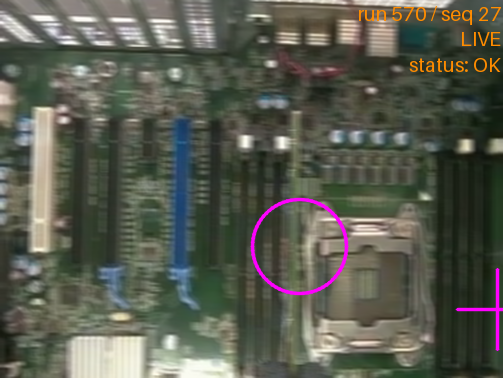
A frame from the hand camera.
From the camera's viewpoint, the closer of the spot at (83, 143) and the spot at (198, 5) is the spot at (198, 5).
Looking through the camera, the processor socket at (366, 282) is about 32.7cm away.
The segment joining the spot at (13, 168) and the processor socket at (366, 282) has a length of 22.8cm.
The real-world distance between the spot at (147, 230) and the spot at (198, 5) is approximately 14.3cm.
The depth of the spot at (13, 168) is 32.3cm.
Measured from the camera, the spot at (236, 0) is 29.2cm away.
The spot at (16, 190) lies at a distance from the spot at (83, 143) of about 5.1cm.
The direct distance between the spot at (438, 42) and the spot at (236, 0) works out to 13.5cm.
